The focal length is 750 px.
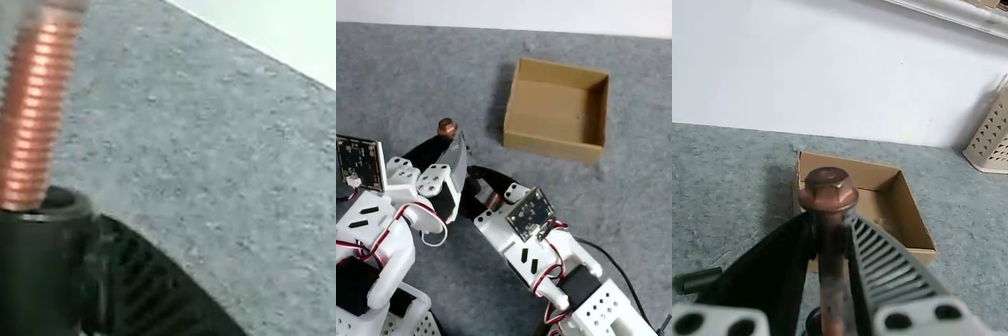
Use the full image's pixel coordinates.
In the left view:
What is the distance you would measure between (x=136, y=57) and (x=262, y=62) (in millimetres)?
91

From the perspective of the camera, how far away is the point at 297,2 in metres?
0.516

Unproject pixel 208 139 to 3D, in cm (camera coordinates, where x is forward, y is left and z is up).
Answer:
(44.2, -2.3, 1.7)

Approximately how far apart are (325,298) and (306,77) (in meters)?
0.211

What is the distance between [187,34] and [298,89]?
0.090m

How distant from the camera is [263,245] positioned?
37.9 centimetres

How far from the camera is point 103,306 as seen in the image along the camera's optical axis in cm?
11.2

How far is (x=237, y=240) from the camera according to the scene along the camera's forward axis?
37.7cm

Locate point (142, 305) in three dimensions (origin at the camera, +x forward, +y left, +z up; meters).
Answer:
(0.105, 0.004, -0.019)

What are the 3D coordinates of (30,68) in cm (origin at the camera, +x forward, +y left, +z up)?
(11.5, 2.1, 1.5)

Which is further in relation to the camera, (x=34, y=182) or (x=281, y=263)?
(x=281, y=263)

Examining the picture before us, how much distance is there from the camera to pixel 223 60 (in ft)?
1.715

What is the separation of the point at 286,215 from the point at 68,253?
30.0 centimetres

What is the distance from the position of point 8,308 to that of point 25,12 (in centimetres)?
4.4

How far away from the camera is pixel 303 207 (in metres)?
0.412

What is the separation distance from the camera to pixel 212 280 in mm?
351

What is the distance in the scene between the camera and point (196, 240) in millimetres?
370

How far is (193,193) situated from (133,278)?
28.9cm

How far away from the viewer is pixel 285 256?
37.6 cm
